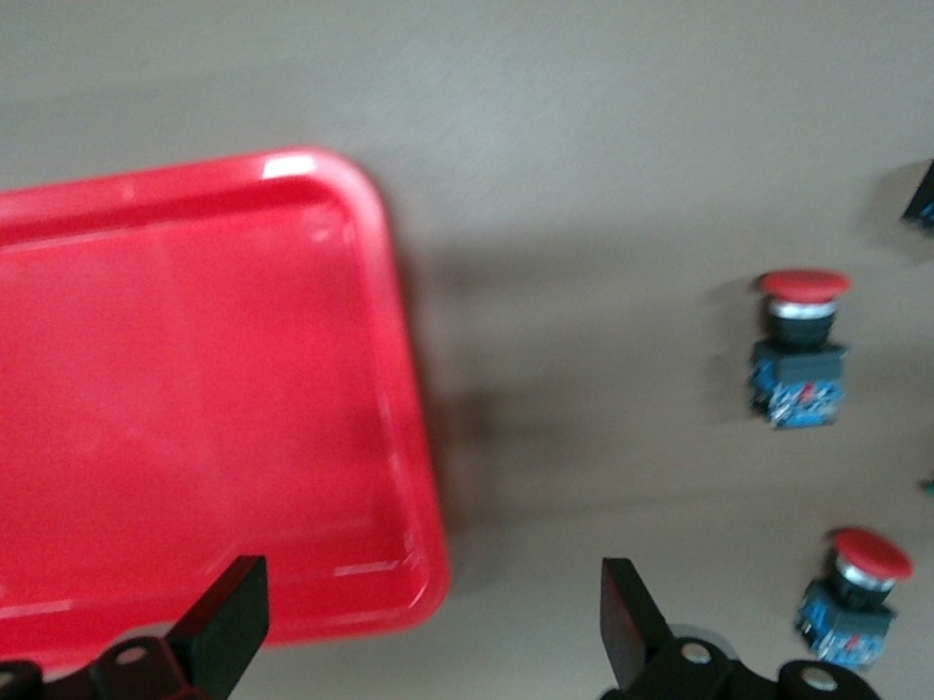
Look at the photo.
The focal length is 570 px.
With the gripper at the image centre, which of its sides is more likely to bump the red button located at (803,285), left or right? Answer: right
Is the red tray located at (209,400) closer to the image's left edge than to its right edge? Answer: yes
